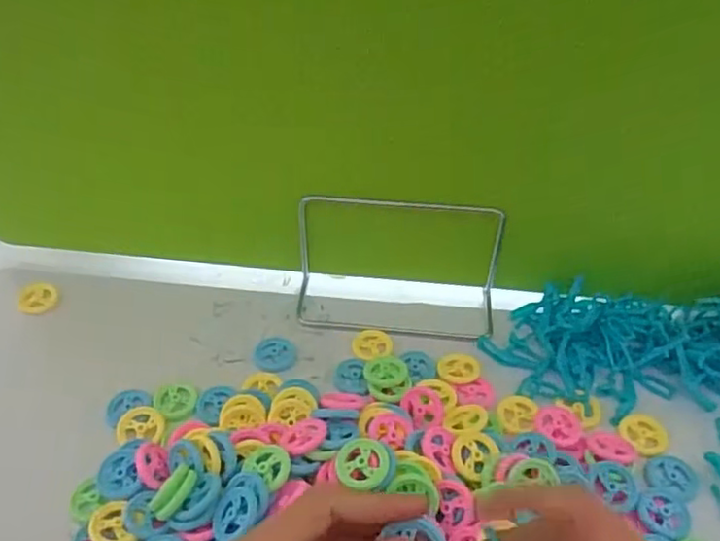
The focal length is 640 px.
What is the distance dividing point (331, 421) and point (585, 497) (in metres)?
0.183

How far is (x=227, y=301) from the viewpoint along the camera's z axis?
507 millimetres

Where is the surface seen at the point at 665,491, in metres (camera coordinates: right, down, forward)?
(0.184, 0.134, 0.394)

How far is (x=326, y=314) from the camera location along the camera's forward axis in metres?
0.496

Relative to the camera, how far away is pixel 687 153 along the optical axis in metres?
0.455

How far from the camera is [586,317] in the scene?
469 mm

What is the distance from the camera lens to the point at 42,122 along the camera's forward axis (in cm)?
47.4

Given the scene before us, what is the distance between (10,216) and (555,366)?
0.425 metres

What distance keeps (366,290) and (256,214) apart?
12.4cm

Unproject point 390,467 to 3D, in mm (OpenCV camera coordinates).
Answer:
(17, 109, 358)

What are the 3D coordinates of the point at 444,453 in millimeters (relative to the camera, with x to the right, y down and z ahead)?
(50, 110, 387)

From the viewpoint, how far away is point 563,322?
18.38 inches

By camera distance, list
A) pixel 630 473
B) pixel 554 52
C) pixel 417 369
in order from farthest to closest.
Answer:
pixel 554 52
pixel 417 369
pixel 630 473

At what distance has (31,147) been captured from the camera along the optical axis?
476 millimetres

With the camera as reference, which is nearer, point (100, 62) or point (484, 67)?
point (100, 62)

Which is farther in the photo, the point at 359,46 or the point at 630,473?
the point at 359,46

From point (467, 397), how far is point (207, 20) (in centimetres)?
35.2

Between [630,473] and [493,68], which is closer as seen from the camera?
[630,473]

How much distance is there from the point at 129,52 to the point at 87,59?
32 mm

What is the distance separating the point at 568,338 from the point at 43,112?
41.8 centimetres

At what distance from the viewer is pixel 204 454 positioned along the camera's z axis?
0.375 m

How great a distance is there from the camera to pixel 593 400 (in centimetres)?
43.8

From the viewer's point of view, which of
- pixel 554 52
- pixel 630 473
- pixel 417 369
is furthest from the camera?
pixel 554 52
